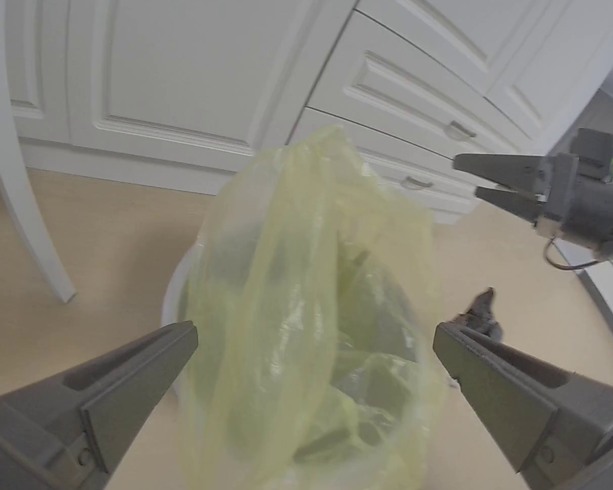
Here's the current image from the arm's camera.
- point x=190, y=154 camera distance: 44.8 centimeters
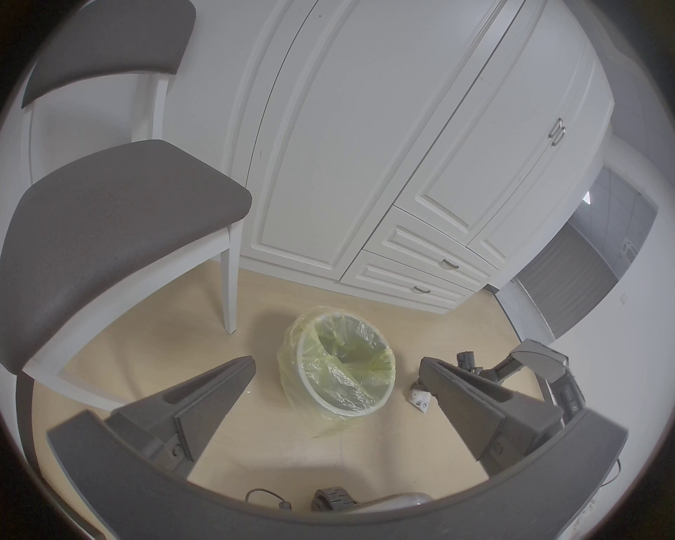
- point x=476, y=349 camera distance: 98.9 centimeters
